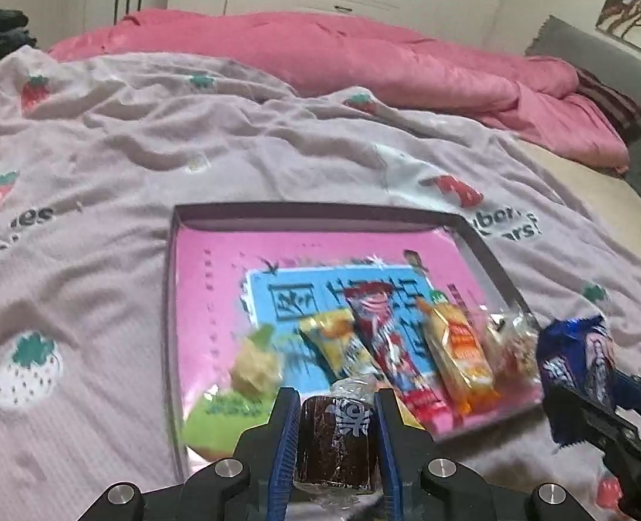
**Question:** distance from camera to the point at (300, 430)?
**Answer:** Roughly 10.3 centimeters from the viewpoint.

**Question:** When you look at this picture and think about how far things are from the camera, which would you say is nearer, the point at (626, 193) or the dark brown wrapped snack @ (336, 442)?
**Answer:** The dark brown wrapped snack @ (336, 442) is the nearer one.

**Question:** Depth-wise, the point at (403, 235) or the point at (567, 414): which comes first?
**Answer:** The point at (567, 414), by the look of it.

